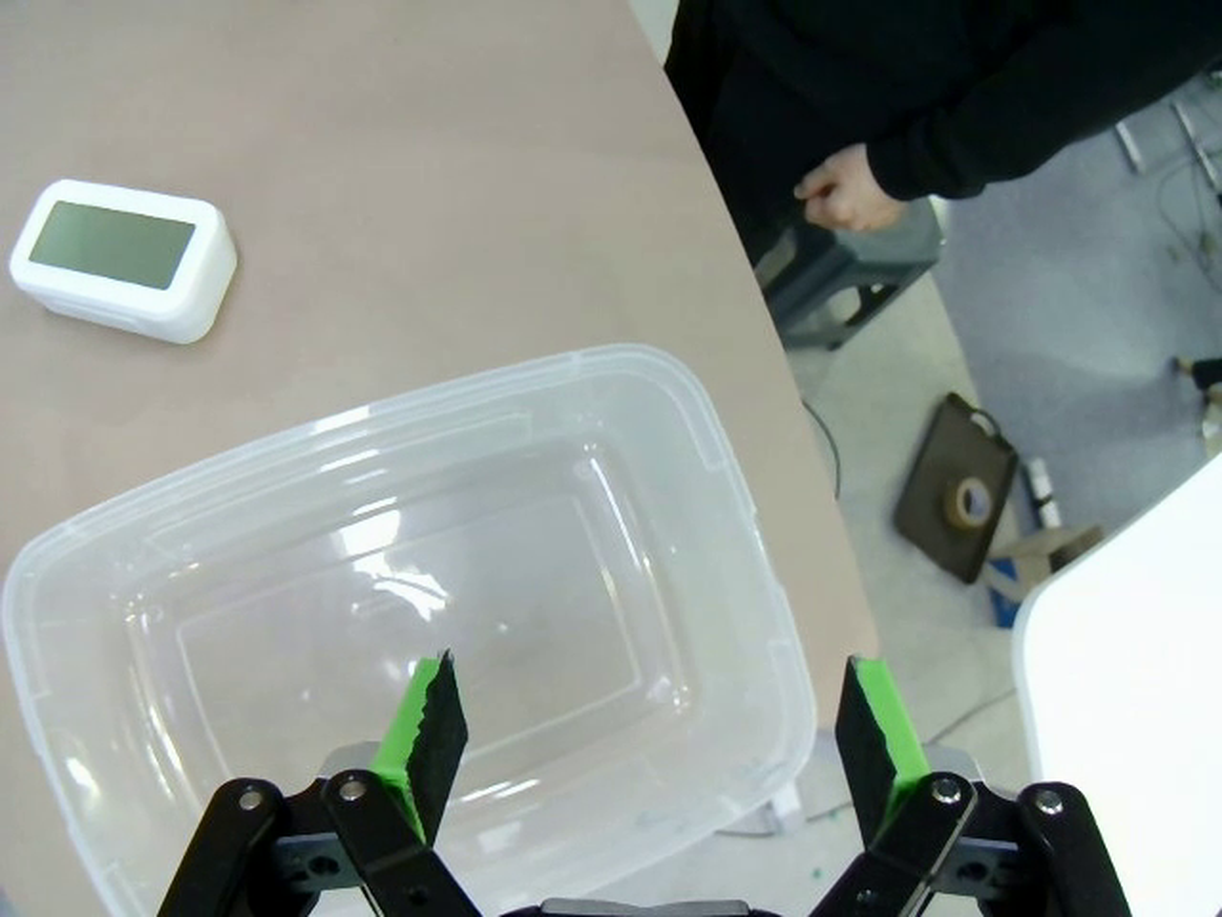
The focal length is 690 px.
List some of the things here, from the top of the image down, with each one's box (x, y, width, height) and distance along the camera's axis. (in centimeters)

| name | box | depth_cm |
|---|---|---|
| white digital clock | [10, 180, 227, 164] | 29.4 |
| gray plastic stool | [756, 199, 187, 151] | 105.0 |
| clear plastic container | [4, 346, 811, 569] | 37.1 |
| black tray | [894, 394, 124, 189] | 149.4 |
| white table | [1016, 460, 206, 457] | 48.0 |
| tape roll | [943, 478, 50, 53] | 146.9 |
| cardboard box | [983, 525, 121, 104] | 141.2 |

